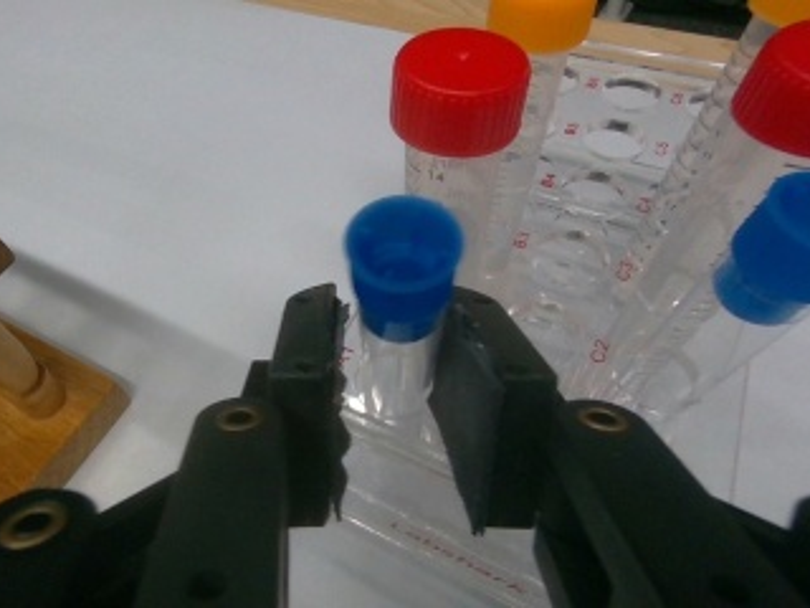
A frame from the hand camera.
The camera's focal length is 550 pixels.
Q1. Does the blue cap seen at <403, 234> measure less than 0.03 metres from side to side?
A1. yep

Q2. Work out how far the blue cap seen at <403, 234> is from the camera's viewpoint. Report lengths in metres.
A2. The depth is 0.072 metres.

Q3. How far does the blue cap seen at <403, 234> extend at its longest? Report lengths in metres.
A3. Estimated 0.020 metres.

